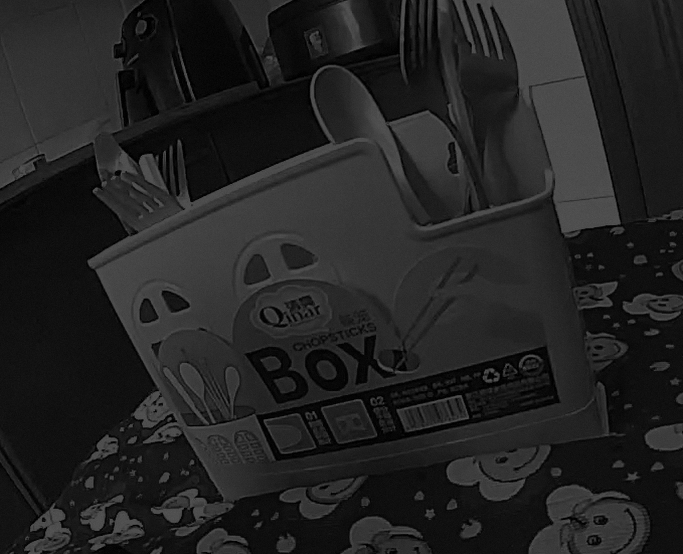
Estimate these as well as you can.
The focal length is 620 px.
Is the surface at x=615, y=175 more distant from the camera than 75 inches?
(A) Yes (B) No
(B) No
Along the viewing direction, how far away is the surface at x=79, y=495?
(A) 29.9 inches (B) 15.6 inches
(B) 15.6 inches
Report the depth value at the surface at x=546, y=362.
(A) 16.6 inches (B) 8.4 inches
(B) 8.4 inches
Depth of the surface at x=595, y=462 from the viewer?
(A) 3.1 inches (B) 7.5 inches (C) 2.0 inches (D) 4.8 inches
(B) 7.5 inches
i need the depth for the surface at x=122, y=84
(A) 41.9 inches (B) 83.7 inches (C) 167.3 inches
(A) 41.9 inches
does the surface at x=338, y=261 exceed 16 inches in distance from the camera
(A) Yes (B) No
(B) No
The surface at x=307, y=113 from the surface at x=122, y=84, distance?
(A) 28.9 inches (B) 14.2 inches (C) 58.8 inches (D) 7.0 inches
(B) 14.2 inches
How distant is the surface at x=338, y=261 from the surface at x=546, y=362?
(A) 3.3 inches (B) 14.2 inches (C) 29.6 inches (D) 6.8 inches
(A) 3.3 inches
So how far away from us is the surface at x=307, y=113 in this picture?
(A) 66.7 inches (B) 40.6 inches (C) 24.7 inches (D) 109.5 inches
(B) 40.6 inches
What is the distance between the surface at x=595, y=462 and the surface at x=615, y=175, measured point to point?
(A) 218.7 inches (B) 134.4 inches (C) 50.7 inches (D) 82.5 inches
(C) 50.7 inches
